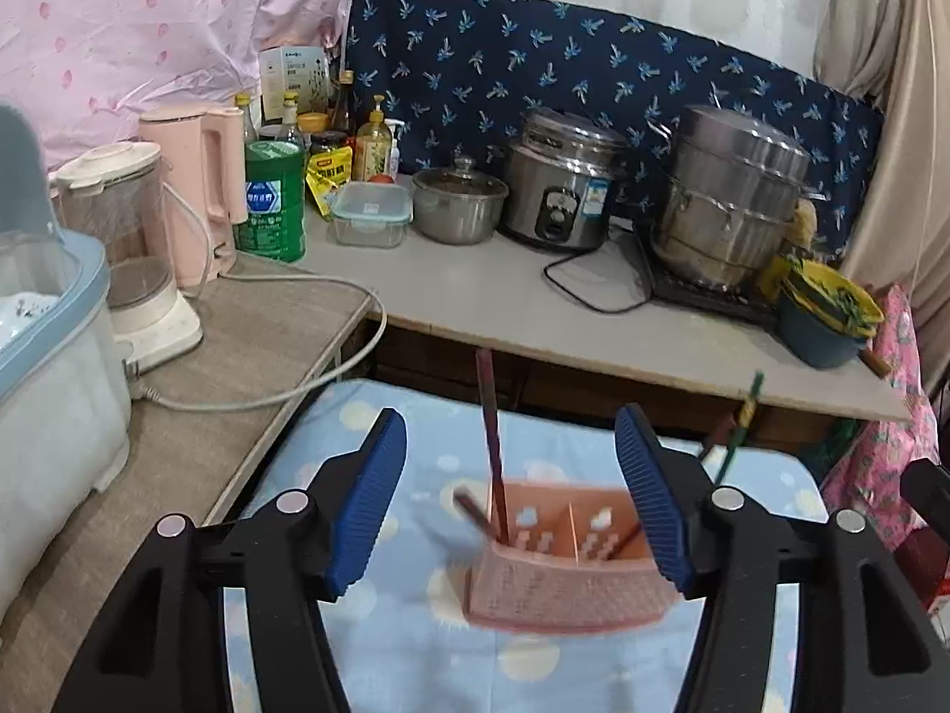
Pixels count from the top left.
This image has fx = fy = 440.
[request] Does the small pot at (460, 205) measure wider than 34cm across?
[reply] No
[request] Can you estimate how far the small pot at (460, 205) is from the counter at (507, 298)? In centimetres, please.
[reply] 21.1cm
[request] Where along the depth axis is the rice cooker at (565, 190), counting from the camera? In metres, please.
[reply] 0.810m
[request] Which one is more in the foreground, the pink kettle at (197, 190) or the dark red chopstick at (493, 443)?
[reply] The dark red chopstick
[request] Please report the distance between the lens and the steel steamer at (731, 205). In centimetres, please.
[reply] 68.8cm
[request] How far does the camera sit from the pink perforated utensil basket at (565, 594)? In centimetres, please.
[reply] 25.7cm
